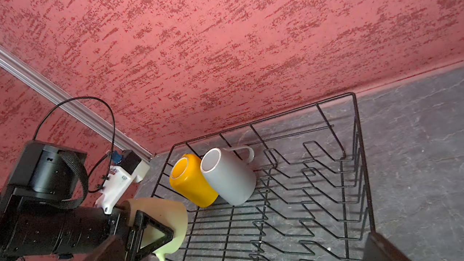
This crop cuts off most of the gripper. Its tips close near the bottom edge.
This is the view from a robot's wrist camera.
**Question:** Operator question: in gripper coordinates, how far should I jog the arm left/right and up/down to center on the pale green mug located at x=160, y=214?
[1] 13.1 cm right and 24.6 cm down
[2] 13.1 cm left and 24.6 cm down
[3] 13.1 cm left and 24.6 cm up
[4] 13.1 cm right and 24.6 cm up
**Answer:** 2

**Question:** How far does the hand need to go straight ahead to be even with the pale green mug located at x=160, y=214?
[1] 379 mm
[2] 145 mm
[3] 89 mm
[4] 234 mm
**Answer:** 4

